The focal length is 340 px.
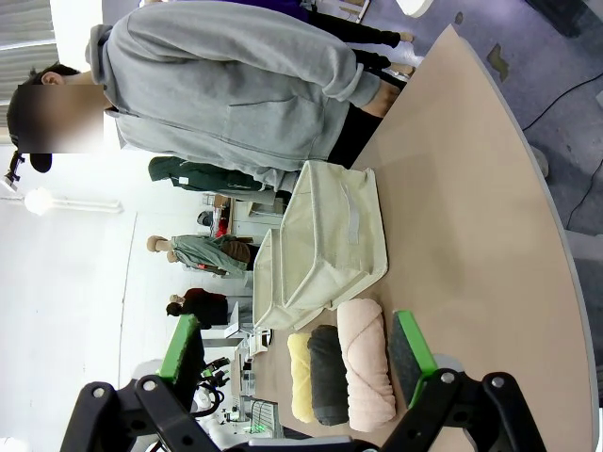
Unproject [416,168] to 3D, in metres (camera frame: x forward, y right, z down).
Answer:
(0.506, 0.177, -0.101)

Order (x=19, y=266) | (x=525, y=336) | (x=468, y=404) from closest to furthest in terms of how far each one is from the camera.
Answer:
(x=468, y=404)
(x=525, y=336)
(x=19, y=266)

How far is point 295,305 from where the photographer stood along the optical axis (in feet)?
2.339

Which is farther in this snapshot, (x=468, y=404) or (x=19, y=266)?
(x=19, y=266)

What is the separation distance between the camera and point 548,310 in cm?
26.3

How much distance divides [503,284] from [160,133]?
68.5cm

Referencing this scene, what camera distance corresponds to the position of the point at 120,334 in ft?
12.933

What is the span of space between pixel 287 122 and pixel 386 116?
0.198 m

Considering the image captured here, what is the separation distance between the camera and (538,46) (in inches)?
36.87

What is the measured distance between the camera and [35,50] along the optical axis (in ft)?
7.088

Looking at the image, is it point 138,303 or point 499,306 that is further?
point 138,303

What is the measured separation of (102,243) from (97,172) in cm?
104.0

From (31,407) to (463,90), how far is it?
4984 mm

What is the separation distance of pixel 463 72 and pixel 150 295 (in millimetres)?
4772

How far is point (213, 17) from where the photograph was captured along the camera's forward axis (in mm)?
477

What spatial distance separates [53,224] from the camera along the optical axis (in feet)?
13.420

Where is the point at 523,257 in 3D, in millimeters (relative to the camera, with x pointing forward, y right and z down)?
(303, 229, 25)

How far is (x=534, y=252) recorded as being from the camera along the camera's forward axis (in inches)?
11.40

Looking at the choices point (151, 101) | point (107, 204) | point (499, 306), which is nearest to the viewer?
point (499, 306)

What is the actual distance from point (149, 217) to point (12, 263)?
2.284m

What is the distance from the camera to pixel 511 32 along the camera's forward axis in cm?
106.2

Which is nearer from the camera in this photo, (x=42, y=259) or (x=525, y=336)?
(x=525, y=336)

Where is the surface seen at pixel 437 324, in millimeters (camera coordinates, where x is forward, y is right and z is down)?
(427, 182, 124)
